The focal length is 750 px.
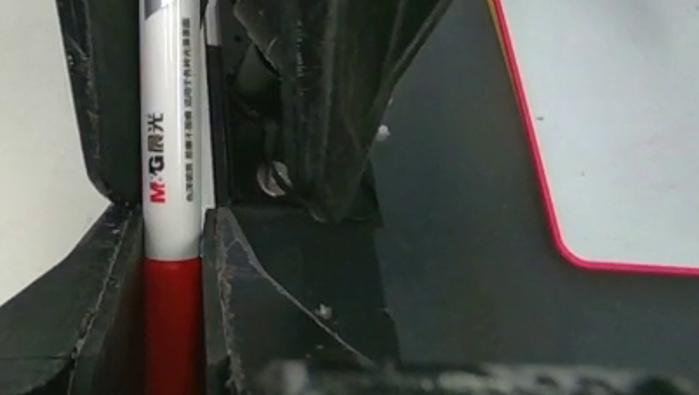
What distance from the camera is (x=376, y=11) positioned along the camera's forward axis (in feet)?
0.393

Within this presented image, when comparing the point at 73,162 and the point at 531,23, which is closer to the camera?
the point at 73,162

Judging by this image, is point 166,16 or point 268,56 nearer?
point 166,16

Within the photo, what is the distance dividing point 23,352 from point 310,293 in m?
0.491

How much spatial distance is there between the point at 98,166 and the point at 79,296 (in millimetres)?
33

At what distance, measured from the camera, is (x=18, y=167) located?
0.499 meters

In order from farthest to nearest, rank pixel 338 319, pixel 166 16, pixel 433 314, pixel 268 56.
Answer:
1. pixel 433 314
2. pixel 338 319
3. pixel 268 56
4. pixel 166 16

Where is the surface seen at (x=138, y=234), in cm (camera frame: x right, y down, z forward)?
(-3.4, 0.6, 12.0)

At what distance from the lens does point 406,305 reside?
0.597m

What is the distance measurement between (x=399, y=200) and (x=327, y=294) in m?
0.113

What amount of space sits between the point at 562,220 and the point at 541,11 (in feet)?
0.778

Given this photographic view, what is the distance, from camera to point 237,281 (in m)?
0.103

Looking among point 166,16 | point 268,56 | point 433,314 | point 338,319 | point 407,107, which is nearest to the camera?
point 166,16

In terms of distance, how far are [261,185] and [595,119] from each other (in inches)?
13.89

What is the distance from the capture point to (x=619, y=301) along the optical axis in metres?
0.697

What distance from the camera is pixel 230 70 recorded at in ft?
1.958

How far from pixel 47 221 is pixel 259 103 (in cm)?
18.7

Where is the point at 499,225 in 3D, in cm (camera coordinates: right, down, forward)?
(12.3, 2.2, 67.5)

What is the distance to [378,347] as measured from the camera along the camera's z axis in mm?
570

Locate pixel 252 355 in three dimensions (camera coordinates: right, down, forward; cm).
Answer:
(-1.0, 1.6, 7.9)

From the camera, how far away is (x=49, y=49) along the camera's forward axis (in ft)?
1.798

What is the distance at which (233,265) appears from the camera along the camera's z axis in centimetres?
10.8

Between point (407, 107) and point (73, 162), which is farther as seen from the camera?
point (407, 107)
